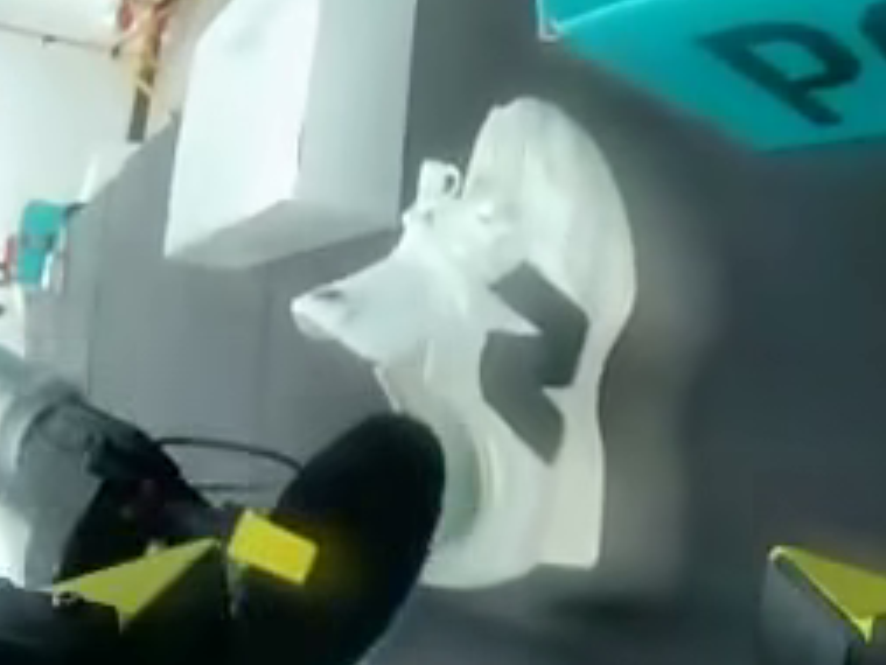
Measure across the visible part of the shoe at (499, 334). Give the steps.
Real size ≈ 23.8 cm
Opposite edges: (421, 176), (601, 540)
Size in the image = √((601 - 421)² + (540 - 176)²) = 406 px
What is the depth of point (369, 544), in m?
0.341
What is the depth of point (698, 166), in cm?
39.1
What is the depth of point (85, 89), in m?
4.158
